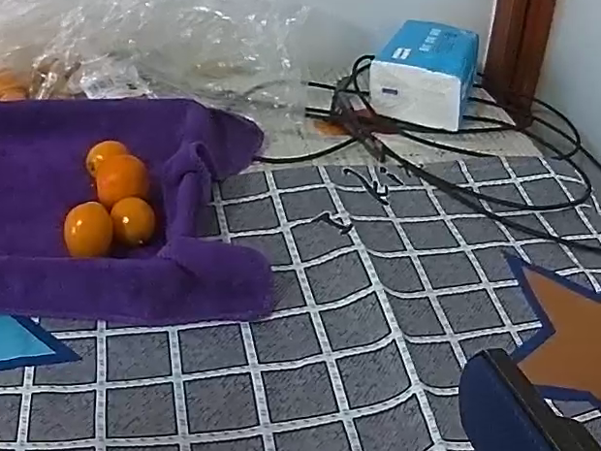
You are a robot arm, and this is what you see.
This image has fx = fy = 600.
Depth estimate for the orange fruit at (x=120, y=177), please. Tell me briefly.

41.4 cm.

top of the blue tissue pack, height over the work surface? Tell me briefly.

It reaches 5.7 cm.

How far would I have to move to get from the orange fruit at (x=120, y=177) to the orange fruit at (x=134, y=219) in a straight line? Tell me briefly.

Around 3.9 cm, point to point.

